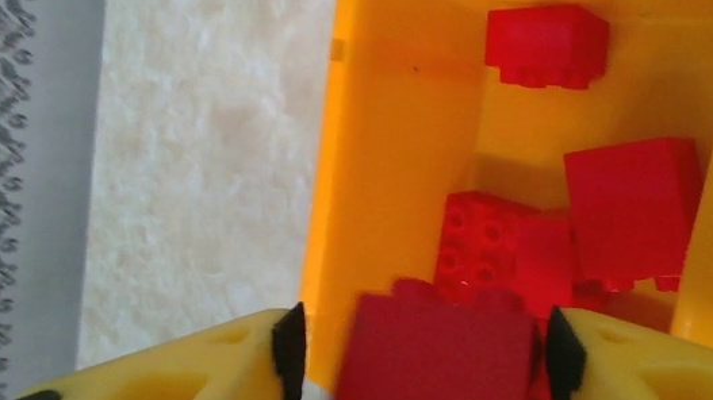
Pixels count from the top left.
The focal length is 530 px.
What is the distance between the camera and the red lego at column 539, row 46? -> That's 17.0 centimetres.
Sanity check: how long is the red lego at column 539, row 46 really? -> Probably 4.1 centimetres.
